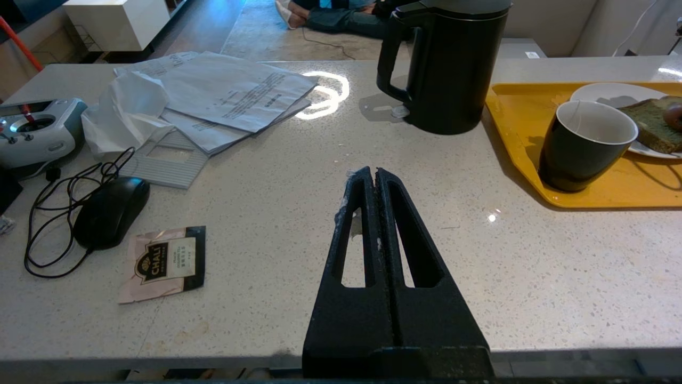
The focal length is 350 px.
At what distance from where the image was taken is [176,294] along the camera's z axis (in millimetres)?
384

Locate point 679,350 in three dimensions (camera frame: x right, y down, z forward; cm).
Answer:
(33.8, 15.5, 34.1)

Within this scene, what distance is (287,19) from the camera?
109.43 inches

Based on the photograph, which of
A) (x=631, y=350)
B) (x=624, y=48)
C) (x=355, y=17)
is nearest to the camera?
(x=631, y=350)

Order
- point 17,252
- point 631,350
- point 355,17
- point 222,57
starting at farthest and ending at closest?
point 355,17, point 222,57, point 17,252, point 631,350

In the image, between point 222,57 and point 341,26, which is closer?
point 222,57

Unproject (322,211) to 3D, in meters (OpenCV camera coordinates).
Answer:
(-0.024, 0.021, 0.459)

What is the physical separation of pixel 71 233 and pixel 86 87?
391 mm

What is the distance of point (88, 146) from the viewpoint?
54.9 centimetres

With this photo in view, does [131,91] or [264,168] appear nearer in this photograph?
[264,168]

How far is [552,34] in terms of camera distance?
2.044 metres

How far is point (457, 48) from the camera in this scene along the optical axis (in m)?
0.469

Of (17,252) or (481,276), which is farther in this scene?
(17,252)

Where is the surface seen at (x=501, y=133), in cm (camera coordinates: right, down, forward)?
(24.5, -9.5, 52.3)

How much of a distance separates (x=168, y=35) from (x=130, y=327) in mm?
3043

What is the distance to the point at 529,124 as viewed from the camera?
0.578 metres

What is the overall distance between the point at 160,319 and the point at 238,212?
155mm

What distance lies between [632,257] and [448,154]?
0.260m

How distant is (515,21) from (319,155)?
78.38 inches

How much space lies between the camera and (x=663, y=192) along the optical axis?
1.542 feet

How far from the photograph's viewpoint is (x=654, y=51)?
1.562m

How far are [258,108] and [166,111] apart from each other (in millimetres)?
160

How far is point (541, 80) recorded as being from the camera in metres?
0.669
